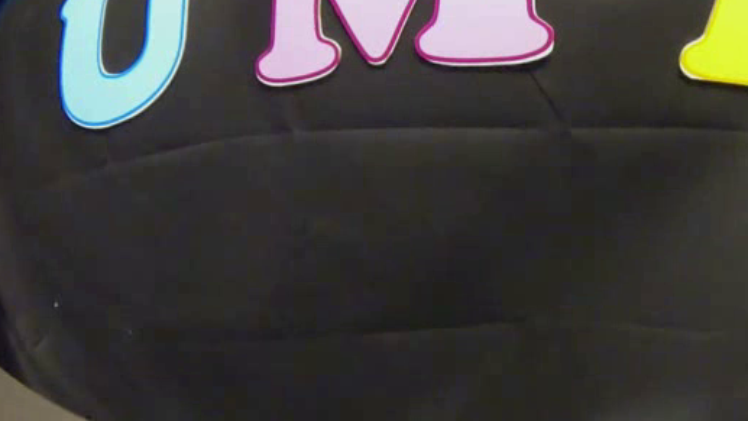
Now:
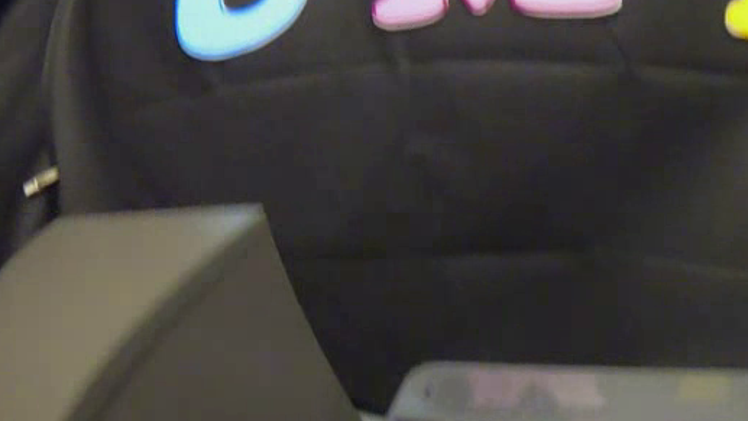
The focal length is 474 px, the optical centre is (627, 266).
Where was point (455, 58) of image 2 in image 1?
[358, 125]
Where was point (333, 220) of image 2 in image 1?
[247, 302]
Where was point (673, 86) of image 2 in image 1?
[614, 143]
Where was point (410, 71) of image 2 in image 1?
[306, 140]
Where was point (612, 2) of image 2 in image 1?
[541, 44]
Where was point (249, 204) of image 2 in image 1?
[157, 285]
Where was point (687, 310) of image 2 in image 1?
[636, 372]
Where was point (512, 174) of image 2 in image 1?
[433, 251]
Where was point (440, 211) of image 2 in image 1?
[358, 292]
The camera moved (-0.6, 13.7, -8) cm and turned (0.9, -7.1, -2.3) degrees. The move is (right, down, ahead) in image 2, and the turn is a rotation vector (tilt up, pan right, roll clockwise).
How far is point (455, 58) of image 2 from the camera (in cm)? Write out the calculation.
Match in image 1: (358, 125)
Lens distortion: too large to triangulate
Depth: about 57.1 cm
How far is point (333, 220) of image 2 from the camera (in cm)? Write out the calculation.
Match in image 1: (247, 302)
Lens distortion: too large to triangulate
Depth: about 68.4 cm
